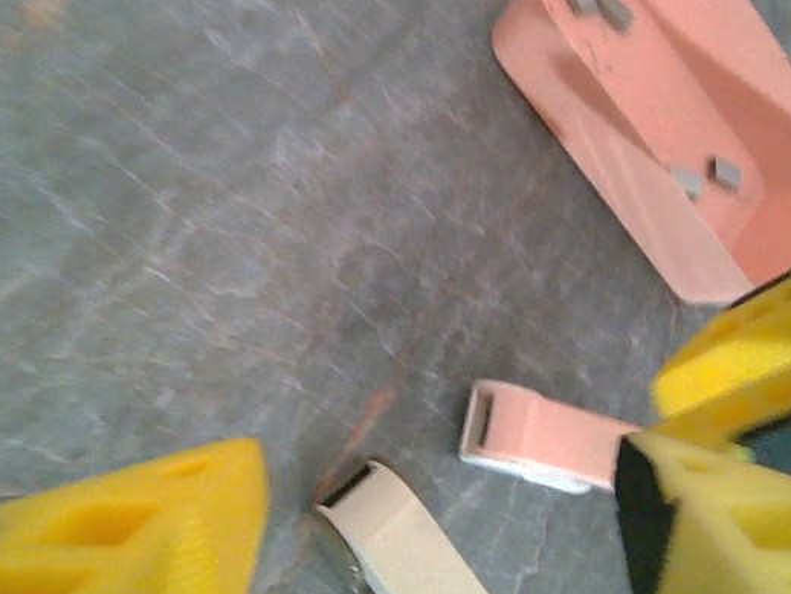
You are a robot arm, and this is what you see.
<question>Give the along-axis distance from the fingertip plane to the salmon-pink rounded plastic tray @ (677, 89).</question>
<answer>approx. 26.6 centimetres</answer>
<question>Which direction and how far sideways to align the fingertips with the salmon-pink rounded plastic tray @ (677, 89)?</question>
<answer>13.0 centimetres to the right</answer>
